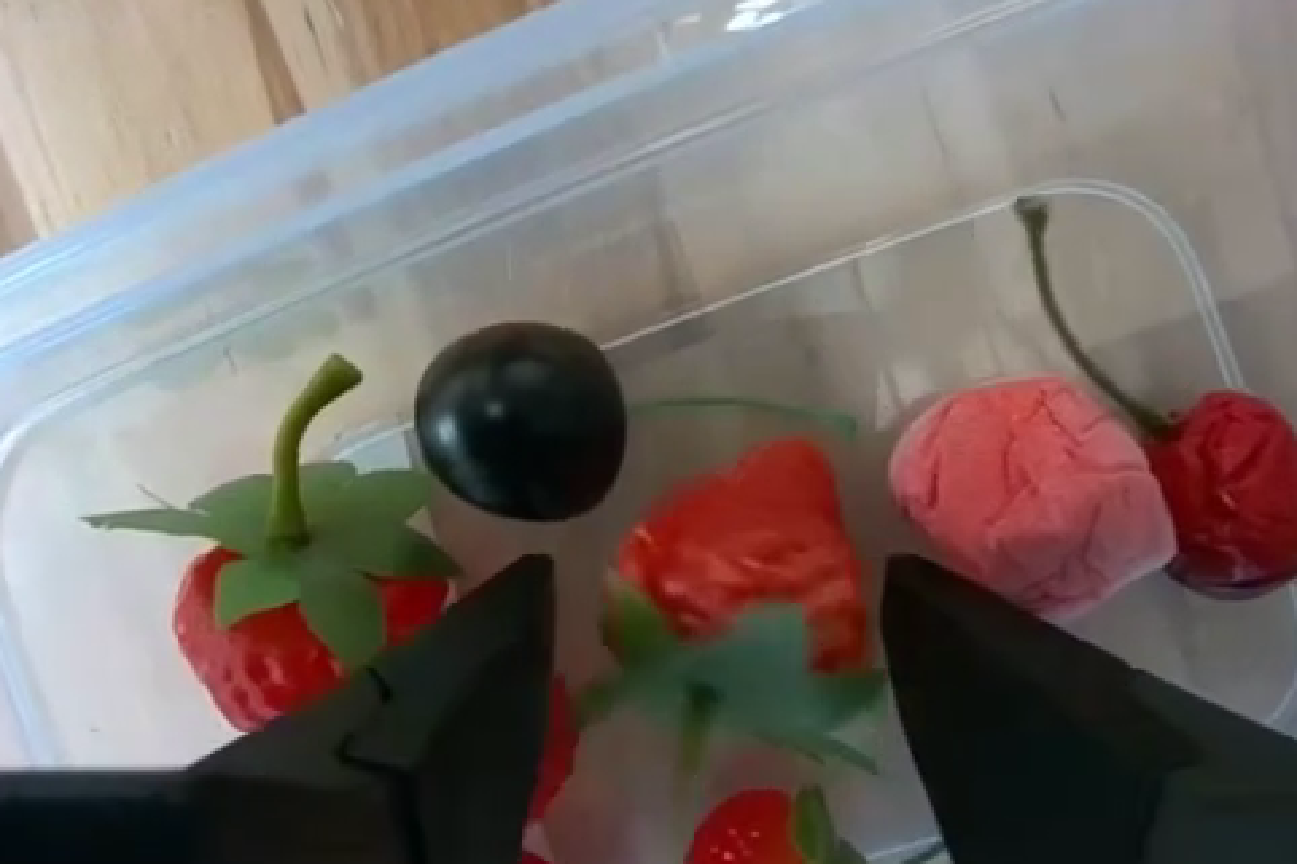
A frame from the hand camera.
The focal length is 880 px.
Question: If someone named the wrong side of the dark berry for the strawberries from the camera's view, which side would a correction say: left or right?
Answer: right

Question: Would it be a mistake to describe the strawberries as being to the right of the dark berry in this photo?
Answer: no

